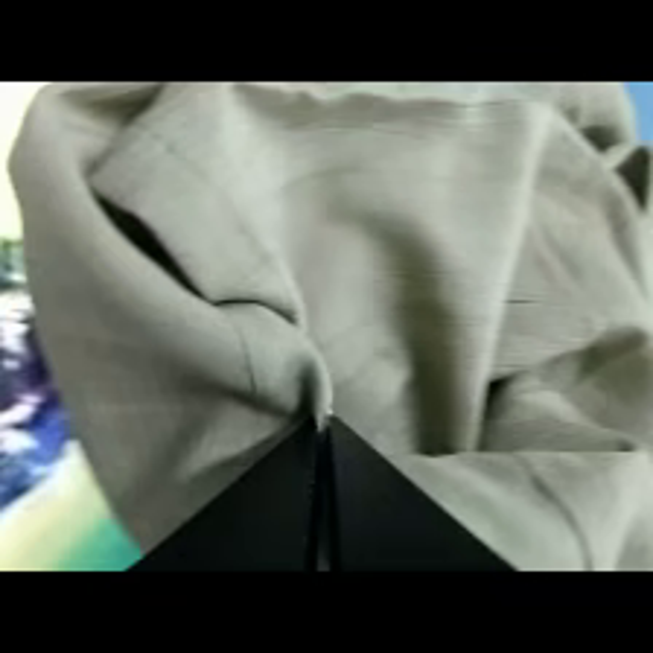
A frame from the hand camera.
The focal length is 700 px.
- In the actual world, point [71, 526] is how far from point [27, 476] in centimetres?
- The distance is about 1.7 cm.
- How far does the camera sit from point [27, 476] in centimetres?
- I'd estimate 15.6 cm.
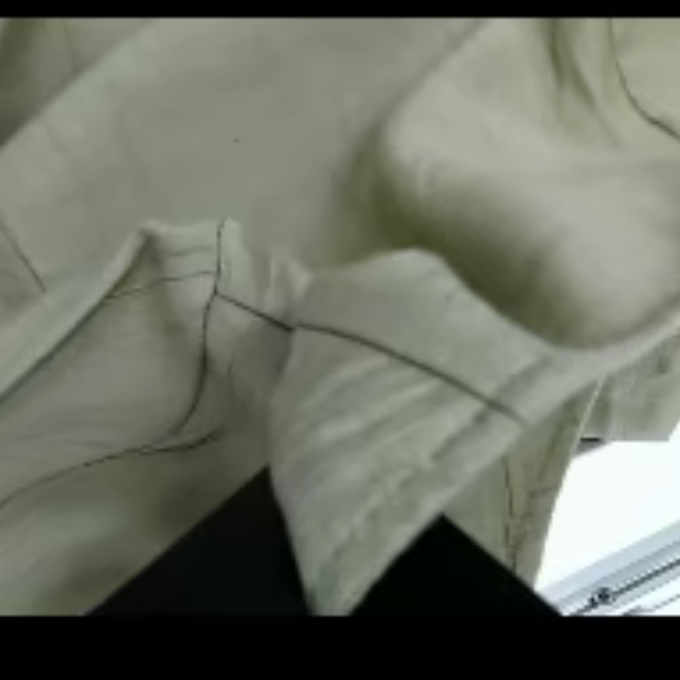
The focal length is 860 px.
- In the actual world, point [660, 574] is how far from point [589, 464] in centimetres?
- The distance is about 7.8 cm.
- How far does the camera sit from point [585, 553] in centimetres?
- I'd estimate 39.1 cm.
